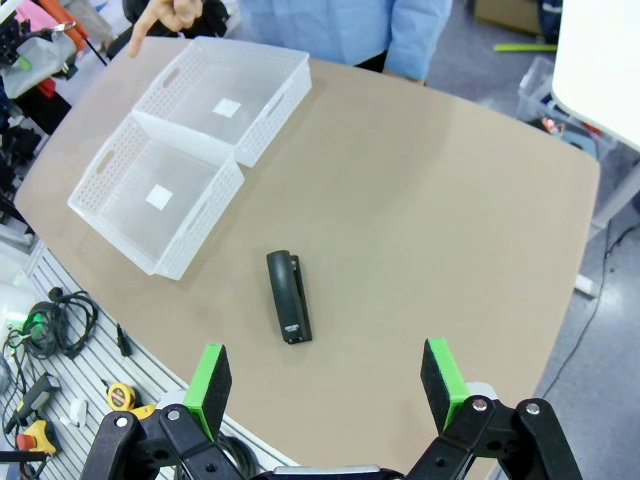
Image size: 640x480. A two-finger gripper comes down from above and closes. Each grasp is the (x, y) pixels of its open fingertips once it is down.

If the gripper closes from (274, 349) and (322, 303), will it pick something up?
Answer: Yes

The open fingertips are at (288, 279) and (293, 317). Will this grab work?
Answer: No

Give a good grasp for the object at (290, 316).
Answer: [[272, 302], [310, 293]]

